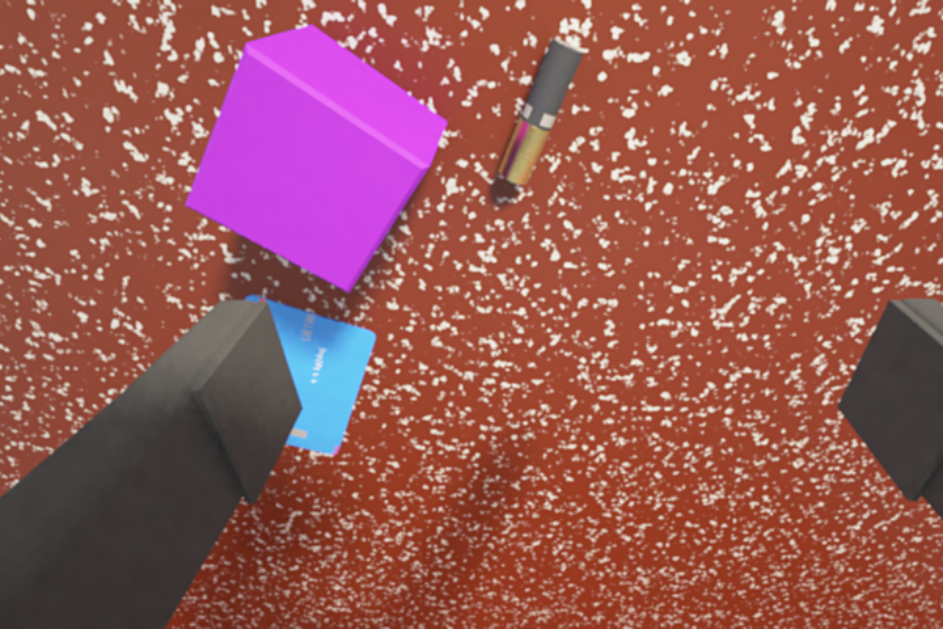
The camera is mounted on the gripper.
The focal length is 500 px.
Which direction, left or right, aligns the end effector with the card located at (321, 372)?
left

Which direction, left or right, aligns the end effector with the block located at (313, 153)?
left

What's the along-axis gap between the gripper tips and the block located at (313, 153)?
6.0 cm

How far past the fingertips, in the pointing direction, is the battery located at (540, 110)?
9.7 cm

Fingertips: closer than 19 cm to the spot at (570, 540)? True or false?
false

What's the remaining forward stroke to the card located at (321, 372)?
10.8 cm

